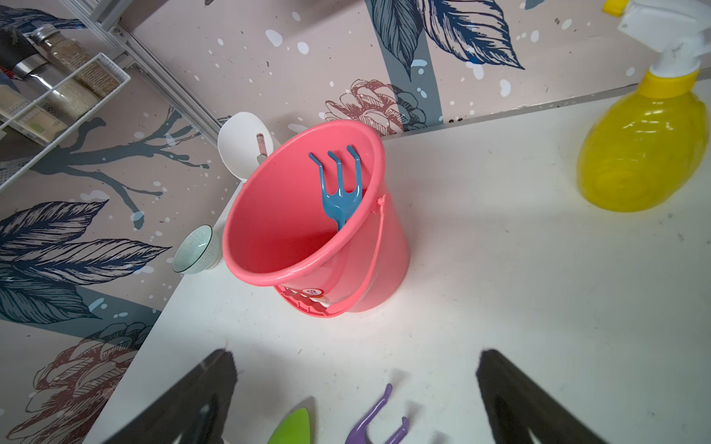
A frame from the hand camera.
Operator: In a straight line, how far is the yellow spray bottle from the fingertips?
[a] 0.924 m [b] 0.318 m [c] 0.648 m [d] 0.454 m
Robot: [b] 0.318 m
